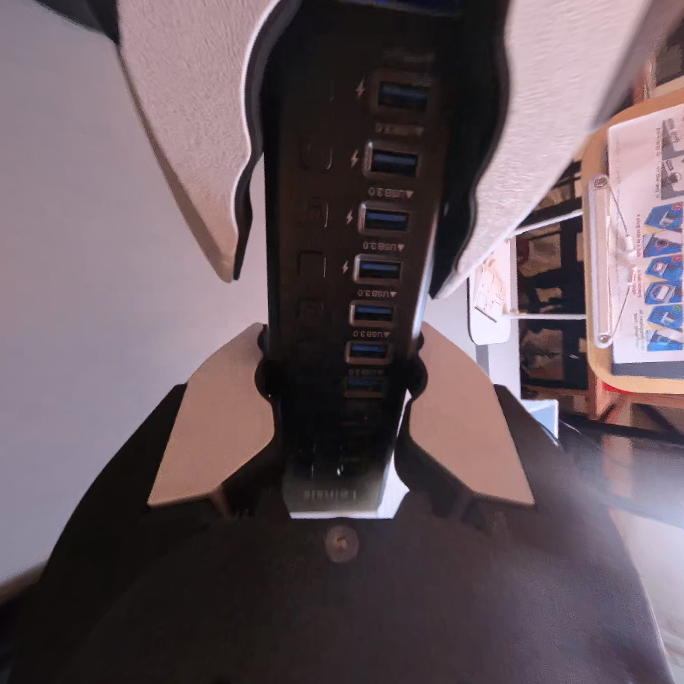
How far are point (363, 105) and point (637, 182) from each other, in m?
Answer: 0.443
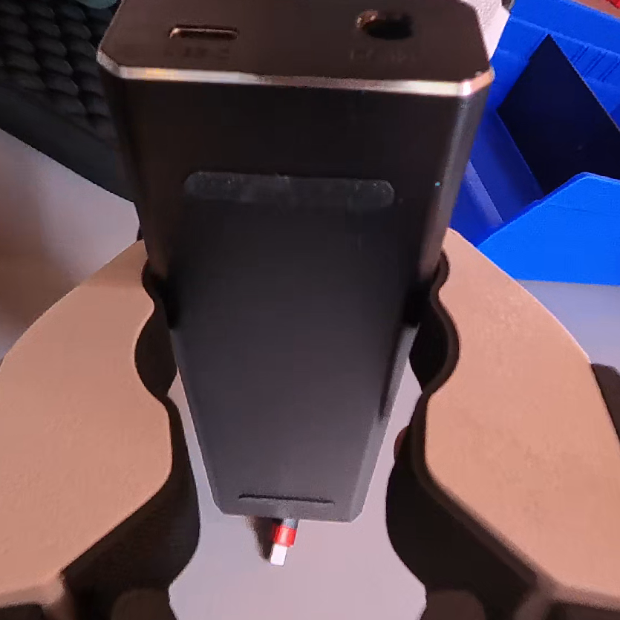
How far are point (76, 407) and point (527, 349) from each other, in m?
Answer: 0.069
